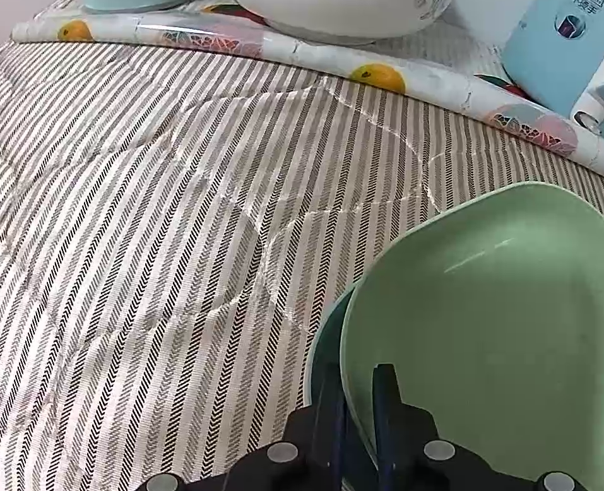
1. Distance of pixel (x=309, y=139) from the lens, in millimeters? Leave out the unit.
222
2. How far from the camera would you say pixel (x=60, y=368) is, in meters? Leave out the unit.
0.138
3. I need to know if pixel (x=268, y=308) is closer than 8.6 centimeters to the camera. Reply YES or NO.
NO
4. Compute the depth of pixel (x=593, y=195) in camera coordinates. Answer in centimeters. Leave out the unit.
24.7
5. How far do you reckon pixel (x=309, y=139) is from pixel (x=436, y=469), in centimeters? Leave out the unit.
19.1
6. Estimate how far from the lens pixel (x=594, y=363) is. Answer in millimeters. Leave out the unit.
136
